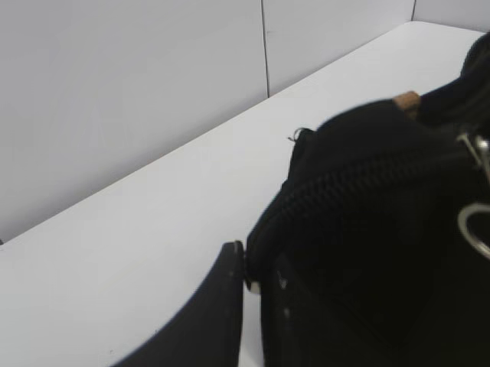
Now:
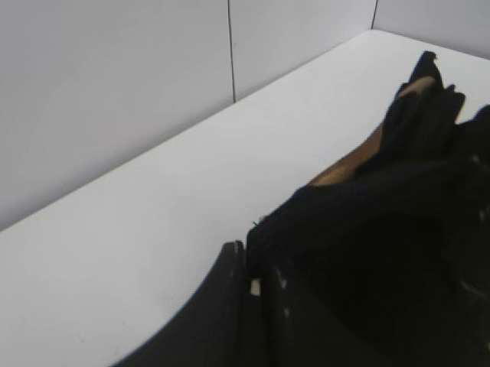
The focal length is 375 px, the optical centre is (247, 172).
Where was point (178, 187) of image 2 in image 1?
[210, 182]
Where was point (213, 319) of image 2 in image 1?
on the gripper
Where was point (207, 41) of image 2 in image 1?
[238, 29]
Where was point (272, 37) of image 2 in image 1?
[307, 27]
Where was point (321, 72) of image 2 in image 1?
[361, 63]
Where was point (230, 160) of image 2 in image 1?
[267, 153]
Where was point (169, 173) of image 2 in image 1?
[201, 168]
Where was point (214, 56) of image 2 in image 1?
[246, 46]
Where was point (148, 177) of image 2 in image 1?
[178, 172]
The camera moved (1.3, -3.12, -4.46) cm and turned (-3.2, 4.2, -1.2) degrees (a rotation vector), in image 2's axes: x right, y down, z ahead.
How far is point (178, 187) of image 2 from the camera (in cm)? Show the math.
Same point in image 1: (210, 182)
Lens distortion: small
With the camera's turn undone = (210, 182) rotated by (3.2, -4.2, 1.2) degrees = (182, 160)
Disparity in y = 160 − 187 = -27 px
Pixels from centre = 160 − 172 = -12 px
Depth = (focal length × move down − pixels from centre × move ahead) ÷ disparity = (375 × (-3.12) − (-12) × (-4.46)) ÷ (-27) = (-1170 − 53.52) ÷ (-27) = -1223.52 ÷ (-27) = 45.3 cm
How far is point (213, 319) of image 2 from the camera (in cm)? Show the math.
Same point in image 1: it moves with the camera, so can't triangulate
Depth ≈ 7.6 cm
